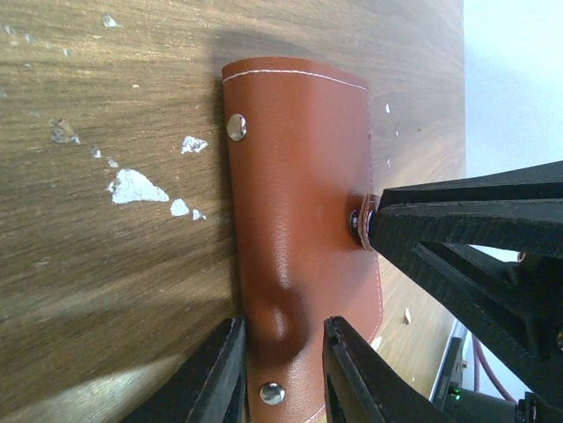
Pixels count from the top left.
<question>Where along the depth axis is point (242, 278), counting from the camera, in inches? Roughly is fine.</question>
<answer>4</answer>
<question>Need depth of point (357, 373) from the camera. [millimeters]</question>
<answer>64</answer>
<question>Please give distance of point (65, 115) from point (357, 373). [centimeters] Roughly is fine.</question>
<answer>7</answer>
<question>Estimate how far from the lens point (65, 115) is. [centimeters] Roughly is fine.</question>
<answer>6</answer>
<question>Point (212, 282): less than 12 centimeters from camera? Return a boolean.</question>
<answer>True</answer>
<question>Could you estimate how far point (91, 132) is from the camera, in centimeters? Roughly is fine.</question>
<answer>6</answer>
